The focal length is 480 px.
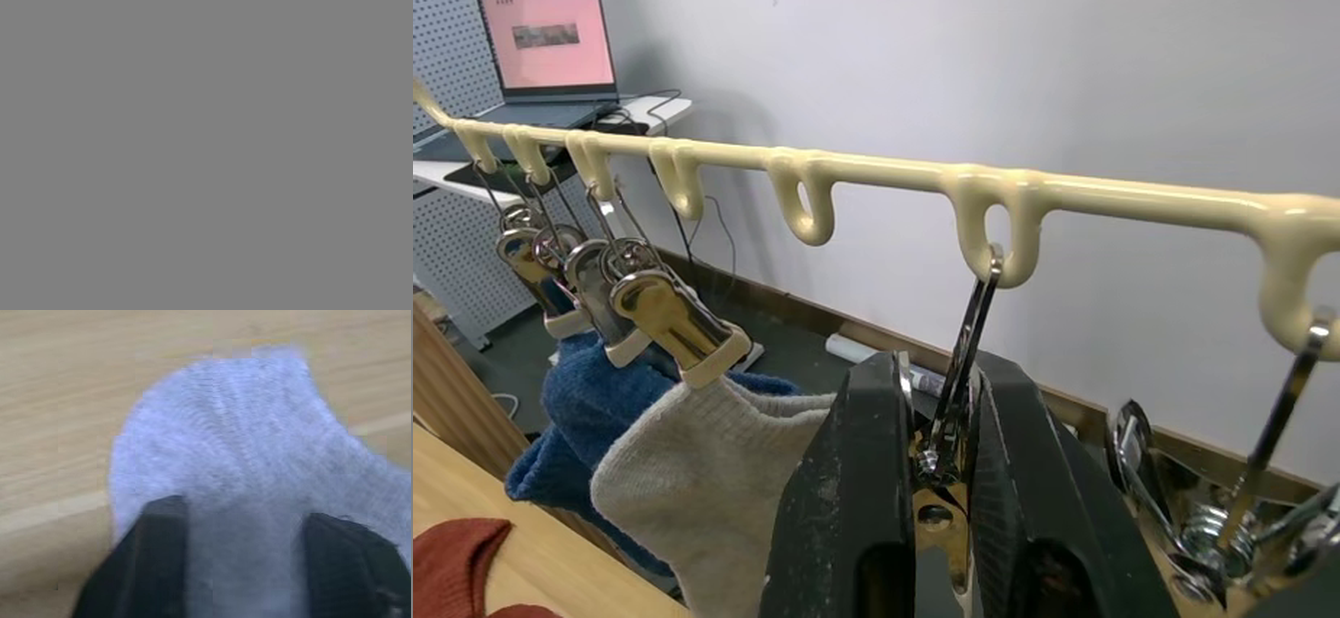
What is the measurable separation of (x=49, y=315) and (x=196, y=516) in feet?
0.285

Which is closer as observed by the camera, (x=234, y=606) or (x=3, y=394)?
(x=234, y=606)

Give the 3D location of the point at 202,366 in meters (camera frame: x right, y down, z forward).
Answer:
(-0.001, -0.027, 0.134)

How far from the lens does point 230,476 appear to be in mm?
110

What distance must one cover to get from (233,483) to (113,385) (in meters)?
0.052

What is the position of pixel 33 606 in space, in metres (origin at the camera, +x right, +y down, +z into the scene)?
(-0.038, 0.032, 0.103)

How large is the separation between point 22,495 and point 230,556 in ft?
0.178

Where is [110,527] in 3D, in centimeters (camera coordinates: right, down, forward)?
(-2.4, 1.6, 11.7)

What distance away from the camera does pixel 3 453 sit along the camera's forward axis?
0.123m

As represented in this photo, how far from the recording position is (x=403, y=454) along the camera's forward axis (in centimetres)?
14.4

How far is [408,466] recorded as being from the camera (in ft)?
0.466

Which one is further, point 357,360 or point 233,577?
point 357,360

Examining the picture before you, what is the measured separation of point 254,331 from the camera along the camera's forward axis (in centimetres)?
16.1

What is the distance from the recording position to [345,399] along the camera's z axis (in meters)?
0.152

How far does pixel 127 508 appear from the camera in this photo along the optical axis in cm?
11.1

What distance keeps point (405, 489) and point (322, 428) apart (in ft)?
0.086

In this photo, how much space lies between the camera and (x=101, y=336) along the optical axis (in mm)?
149

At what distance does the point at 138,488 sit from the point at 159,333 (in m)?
0.065

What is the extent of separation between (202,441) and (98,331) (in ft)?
0.197

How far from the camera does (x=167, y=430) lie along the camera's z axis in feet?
0.379
